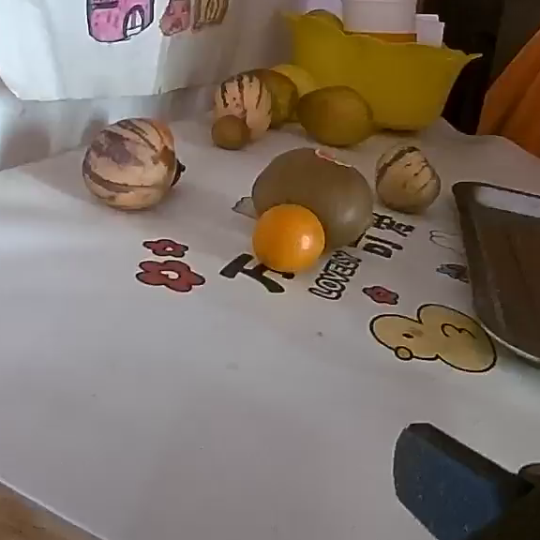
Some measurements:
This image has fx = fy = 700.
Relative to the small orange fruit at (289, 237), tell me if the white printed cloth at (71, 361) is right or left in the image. left
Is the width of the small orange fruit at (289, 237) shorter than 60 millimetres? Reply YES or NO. YES
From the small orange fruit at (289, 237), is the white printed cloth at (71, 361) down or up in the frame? down
